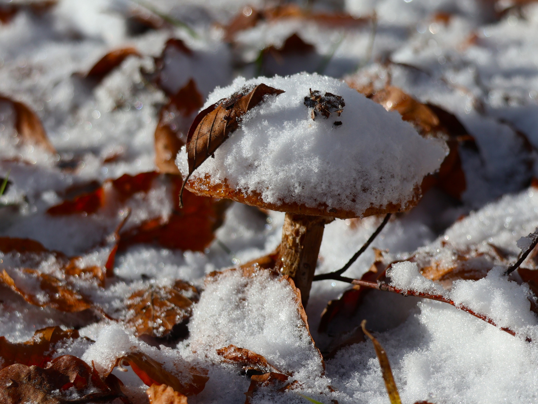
depth of the curled brown leaf at (220, 124) 173mm
What width must the gripper clear to close on the mushroom? 71mm
Say the depth of the small stick at (425, 296). 185mm
I'd like to know the distance between the mushroom at (314, 161) and the small stick at (425, 296). 53mm
